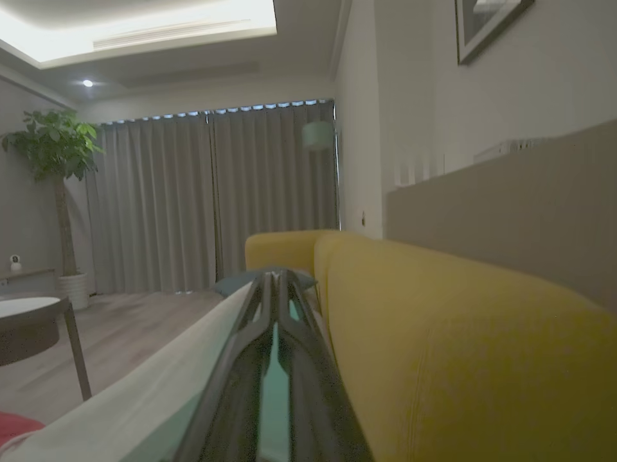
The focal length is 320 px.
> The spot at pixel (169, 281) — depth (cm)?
366.5
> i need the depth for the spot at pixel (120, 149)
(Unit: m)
3.620
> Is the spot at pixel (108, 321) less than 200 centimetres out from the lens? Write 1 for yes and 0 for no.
0
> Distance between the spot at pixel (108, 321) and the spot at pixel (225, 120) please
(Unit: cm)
247.7
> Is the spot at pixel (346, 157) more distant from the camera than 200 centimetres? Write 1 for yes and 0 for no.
1
